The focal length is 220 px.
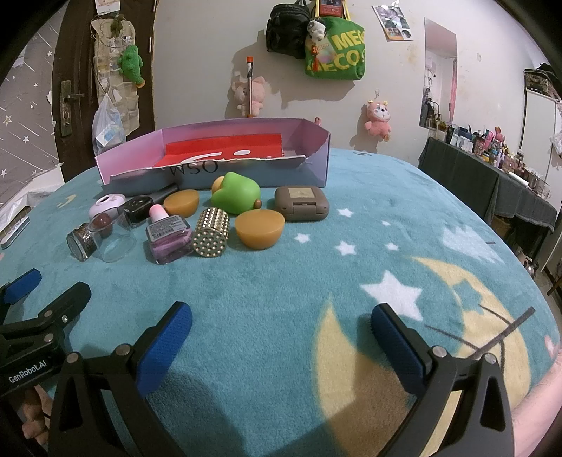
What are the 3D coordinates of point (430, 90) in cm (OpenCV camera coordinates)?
(95.5, -98.7, 86.4)

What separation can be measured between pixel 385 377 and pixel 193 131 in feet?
1.586

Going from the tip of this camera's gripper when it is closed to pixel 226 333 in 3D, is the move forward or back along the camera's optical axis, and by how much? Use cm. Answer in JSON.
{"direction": "back", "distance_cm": 2.7}

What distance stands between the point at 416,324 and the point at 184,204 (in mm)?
207

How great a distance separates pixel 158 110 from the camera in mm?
1038

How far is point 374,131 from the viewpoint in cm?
102.6

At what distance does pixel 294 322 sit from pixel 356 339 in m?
0.034

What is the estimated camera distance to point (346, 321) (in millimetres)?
108

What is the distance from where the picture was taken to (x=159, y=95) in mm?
973

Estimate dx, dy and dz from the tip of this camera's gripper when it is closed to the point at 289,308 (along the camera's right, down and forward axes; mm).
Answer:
(3, -1, -14)

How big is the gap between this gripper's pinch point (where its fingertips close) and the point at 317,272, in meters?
0.029

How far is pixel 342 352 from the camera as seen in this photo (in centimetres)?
9.3

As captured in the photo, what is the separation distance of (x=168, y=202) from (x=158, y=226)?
0.053 metres

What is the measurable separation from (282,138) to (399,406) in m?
0.447

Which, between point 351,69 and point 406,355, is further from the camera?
point 351,69

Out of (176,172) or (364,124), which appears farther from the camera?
(364,124)

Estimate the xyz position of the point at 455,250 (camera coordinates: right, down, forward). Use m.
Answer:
(0.164, 0.007, 0.155)

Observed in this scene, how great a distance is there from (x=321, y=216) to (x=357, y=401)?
0.479 ft

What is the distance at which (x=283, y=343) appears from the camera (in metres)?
0.098

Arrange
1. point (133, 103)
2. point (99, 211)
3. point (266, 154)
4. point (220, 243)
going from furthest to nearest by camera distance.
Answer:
point (133, 103)
point (266, 154)
point (99, 211)
point (220, 243)

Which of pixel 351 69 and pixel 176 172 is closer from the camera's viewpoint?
pixel 176 172

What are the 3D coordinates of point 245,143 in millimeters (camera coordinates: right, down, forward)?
(-74, -204, 401)

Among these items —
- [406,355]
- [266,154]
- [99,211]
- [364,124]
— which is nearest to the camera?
[406,355]

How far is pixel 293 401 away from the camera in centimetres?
7.4

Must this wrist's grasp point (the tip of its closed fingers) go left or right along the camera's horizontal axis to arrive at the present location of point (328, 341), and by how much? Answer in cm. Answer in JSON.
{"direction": "right", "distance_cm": 2.2}

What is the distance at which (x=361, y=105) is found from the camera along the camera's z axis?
101.5cm

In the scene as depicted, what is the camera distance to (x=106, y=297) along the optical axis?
11.0 cm
